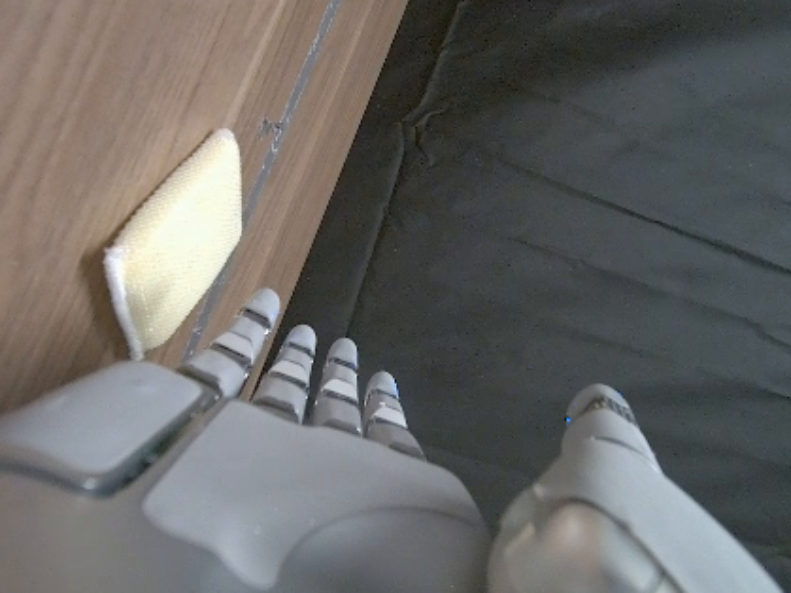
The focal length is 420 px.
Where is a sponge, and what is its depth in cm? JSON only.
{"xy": [176, 263], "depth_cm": 21.1}
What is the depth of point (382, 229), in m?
0.585
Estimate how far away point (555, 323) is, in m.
0.592
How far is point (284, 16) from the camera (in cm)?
26.8
